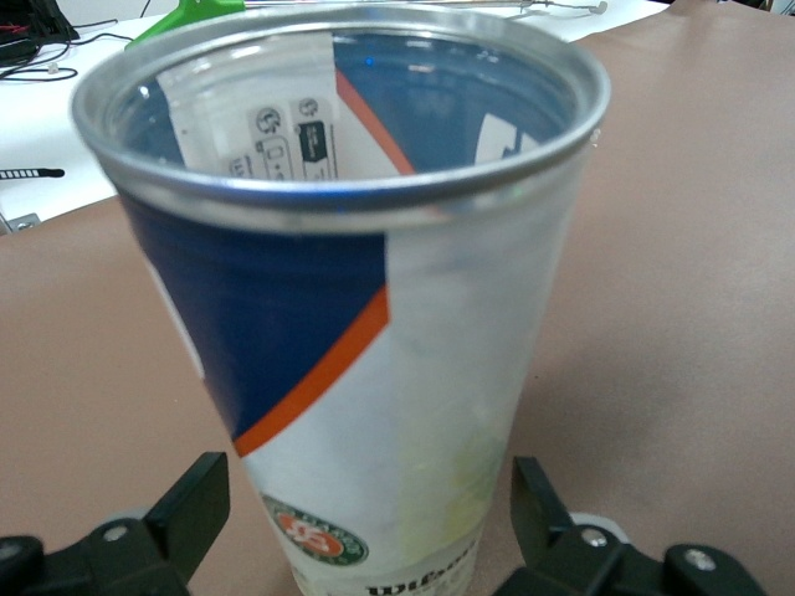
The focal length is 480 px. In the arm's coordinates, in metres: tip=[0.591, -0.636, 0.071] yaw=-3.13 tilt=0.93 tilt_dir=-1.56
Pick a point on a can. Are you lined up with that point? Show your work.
Can: pixel (362, 312)
Spot straight below the gripper: (379, 566)
Offset right in the picture ≈ 0.007 m (measured in the arm's xy plane; from this camera angle, the point appears left of the landing spot)
Offset up in the picture ≈ -0.040 m (measured in the arm's xy plane; from this camera angle, the point appears above the landing spot)
Picture right, in the arm's axes = (cos(yaw), sin(yaw)) = (cos(-3.13), sin(-3.13)) = (-1.000, -0.012)
Picture up, in the arm's axes = (-sin(yaw), cos(yaw)) = (0.012, -1.000)
Move = offset right × picture right + offset up × picture up = 0.007 × (-1.000, -0.012) + (-0.040) × (0.012, -1.000) = (-0.007, 0.040) m
Target = tip + move = (0.591, -0.636) + (-0.007, 0.040) = (0.584, -0.596) m
Length of the move = √((-0.007)² + 0.040²) = 0.041 m
Lined up (within 0.02 m)? 0.041 ≥ 0.02, so no
